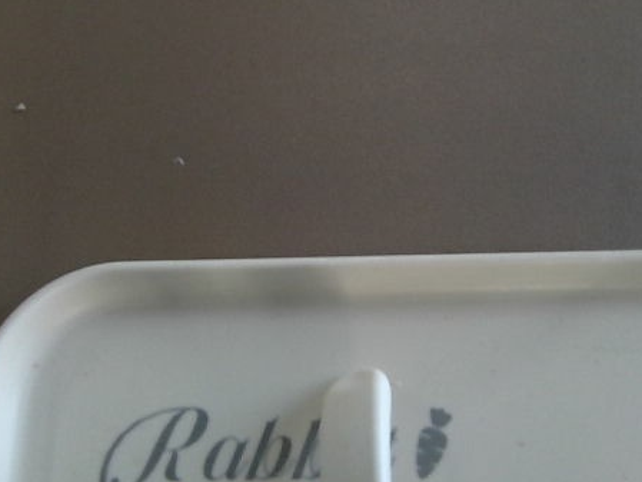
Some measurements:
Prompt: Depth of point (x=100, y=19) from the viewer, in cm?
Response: It's 21 cm away.

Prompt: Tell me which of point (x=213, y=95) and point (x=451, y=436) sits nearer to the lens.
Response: Point (x=451, y=436), I think.

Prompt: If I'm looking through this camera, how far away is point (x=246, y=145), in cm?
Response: Around 19 cm.

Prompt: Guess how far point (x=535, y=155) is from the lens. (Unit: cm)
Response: The depth is 19 cm.

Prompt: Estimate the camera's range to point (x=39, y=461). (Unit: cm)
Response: 16 cm or so.

